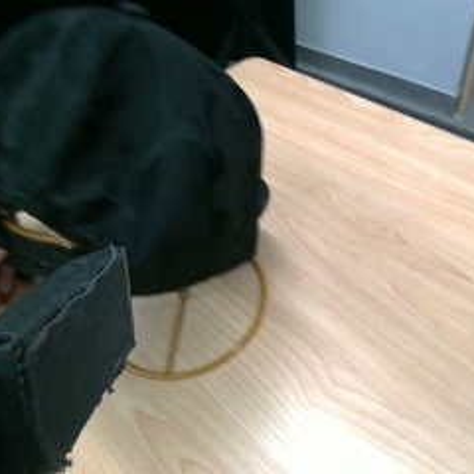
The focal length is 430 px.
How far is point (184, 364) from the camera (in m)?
0.365
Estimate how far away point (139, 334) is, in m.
0.388
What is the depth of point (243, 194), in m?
0.255
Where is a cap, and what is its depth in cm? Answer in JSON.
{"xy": [103, 139], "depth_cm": 21.3}
